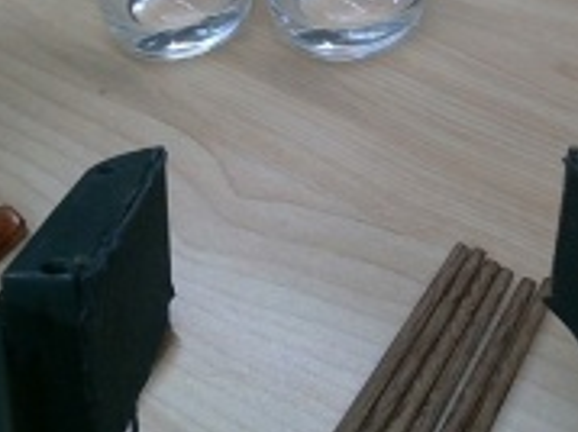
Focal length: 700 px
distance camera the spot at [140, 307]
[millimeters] Close to 85 mm.
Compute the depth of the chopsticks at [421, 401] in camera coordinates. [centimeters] I'd say 19.4 cm.
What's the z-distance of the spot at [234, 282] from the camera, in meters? I'd say 0.227 m.
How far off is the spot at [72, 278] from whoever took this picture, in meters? Depth: 0.068 m.
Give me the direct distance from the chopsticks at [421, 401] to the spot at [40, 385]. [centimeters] About 14.0 cm, straight-line.
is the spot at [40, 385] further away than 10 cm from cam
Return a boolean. false
